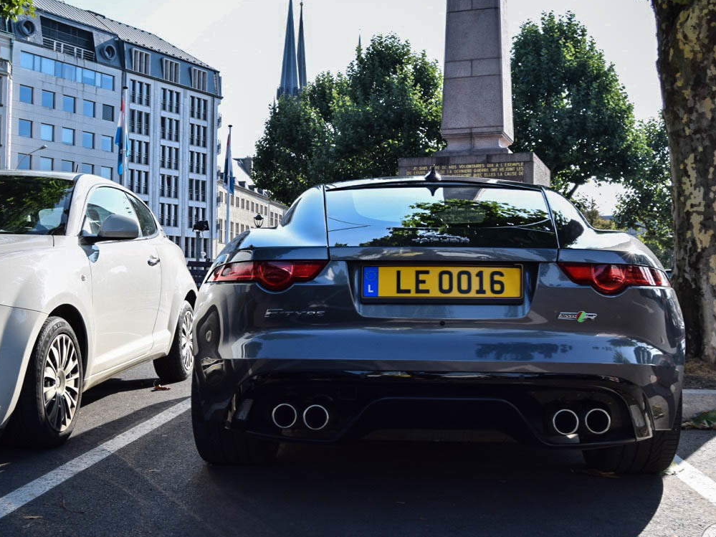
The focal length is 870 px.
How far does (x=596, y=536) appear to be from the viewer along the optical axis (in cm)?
312

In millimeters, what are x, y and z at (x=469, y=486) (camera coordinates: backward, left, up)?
(-3825, -484, -949)

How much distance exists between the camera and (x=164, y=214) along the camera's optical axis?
7882cm

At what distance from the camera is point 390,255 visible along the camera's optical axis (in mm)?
3359

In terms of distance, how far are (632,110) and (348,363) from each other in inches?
1457

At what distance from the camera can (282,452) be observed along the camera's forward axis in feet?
14.7

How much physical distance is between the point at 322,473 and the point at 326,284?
1.12 meters

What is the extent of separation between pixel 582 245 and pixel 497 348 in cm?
59

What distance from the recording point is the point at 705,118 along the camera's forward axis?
716 centimetres

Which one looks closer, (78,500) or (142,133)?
(78,500)

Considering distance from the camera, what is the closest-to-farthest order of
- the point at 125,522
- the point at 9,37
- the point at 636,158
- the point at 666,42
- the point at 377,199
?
the point at 125,522, the point at 377,199, the point at 666,42, the point at 636,158, the point at 9,37

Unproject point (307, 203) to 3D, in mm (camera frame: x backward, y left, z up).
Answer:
(-3992, 232, 295)

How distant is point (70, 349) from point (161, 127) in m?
77.0

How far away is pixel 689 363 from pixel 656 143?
49222mm

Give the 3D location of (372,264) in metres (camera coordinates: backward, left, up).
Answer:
(-3.38, -0.06, 0.02)

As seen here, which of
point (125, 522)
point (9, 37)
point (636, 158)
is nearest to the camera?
point (125, 522)

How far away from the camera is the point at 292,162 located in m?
47.1

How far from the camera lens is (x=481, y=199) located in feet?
13.0

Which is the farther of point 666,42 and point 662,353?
point 666,42

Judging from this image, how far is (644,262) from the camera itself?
3515 mm

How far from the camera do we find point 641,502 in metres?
3.61

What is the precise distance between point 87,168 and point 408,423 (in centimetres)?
6841

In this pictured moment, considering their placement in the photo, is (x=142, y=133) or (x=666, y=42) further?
(x=142, y=133)
